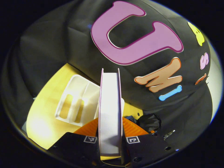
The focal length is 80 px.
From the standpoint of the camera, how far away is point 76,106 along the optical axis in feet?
1.30

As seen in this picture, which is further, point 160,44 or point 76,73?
point 76,73

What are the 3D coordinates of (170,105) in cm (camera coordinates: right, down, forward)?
(85.0, 34.2, 79.8)

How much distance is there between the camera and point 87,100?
0.46 meters

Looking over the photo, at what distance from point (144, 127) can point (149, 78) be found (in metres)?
0.47

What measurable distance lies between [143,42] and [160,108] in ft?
3.58

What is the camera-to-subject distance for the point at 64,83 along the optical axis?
0.41 metres

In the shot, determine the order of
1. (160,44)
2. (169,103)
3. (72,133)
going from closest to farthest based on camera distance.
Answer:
(72,133), (160,44), (169,103)

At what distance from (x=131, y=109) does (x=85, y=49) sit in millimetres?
842

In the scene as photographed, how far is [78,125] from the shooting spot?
1.073ft

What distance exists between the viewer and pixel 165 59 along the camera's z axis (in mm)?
278

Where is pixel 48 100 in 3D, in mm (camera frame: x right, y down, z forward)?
(-349, 104, 293)

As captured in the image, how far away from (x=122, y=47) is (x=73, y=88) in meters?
0.35

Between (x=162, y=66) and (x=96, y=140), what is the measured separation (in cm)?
41.0

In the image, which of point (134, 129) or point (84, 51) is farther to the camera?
point (84, 51)

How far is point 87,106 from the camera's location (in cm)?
44.0

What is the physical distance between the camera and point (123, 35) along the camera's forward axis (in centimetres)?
20.8

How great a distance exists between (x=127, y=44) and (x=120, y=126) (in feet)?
0.87

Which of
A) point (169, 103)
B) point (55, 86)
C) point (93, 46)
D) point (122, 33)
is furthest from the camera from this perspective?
point (169, 103)

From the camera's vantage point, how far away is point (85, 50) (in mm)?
313

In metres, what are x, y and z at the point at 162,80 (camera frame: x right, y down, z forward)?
(0.324, -0.029, 0.401)

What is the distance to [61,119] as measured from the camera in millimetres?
296

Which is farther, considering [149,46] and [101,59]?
[101,59]
